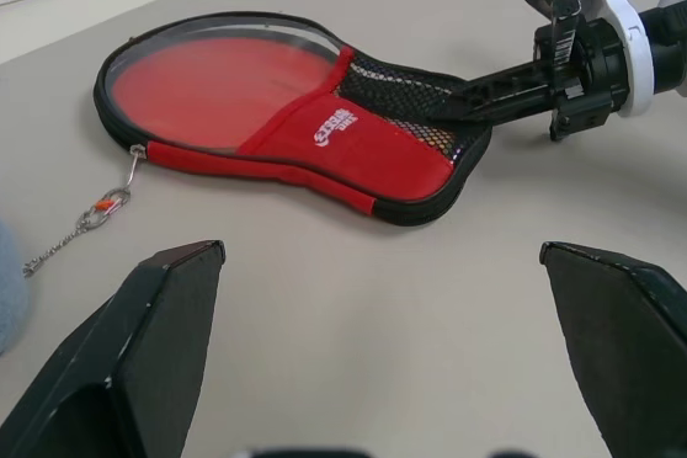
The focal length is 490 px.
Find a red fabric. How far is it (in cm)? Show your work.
Location: (174, 158)
Edges: (148, 147), (373, 199)
Apparent size = √((373 − 148)² + (199 − 147)²) = 231 px
Real size ≈ 14.3 cm
Distance = focal length × real size ÷ apparent size = 490 × 14.3 ÷ 231 = 30.3 cm
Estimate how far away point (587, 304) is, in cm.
8.6
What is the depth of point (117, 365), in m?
0.06
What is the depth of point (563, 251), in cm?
9.7
